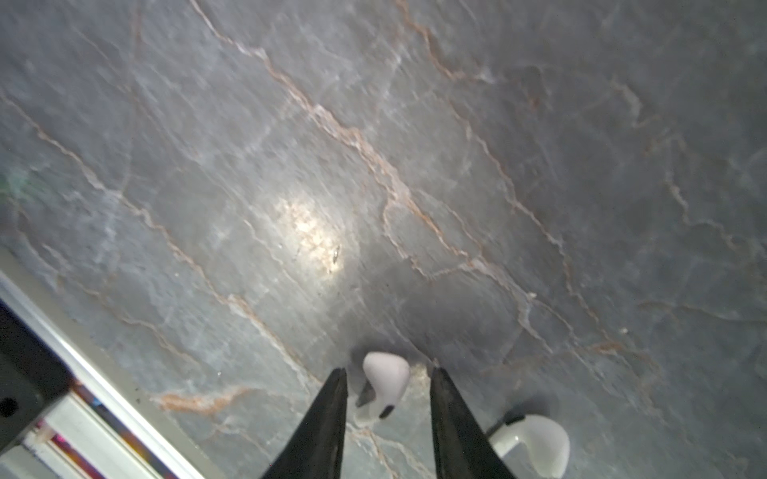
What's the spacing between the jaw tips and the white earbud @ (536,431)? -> 5.5 cm
